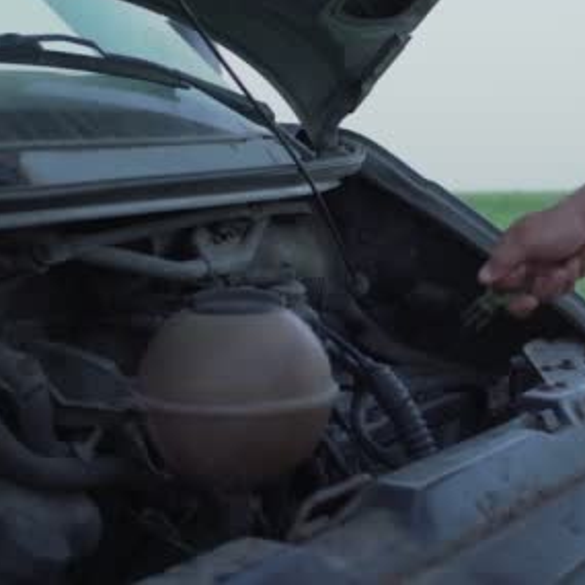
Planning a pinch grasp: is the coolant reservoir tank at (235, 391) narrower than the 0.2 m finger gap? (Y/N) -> Y
